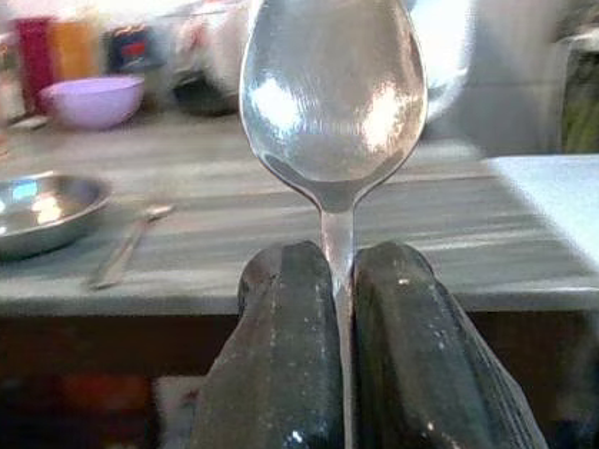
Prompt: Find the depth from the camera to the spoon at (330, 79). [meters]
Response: 0.121m, roughly.

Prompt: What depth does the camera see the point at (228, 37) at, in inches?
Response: About 36.8in from the camera.

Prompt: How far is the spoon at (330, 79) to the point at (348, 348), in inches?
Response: Approximately 2.4in.

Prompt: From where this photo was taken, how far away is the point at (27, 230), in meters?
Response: It's roughly 0.428m from the lens.

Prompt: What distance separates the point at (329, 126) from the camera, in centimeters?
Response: That's 12.0cm.

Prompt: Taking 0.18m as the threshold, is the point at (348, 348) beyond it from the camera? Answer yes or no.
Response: no

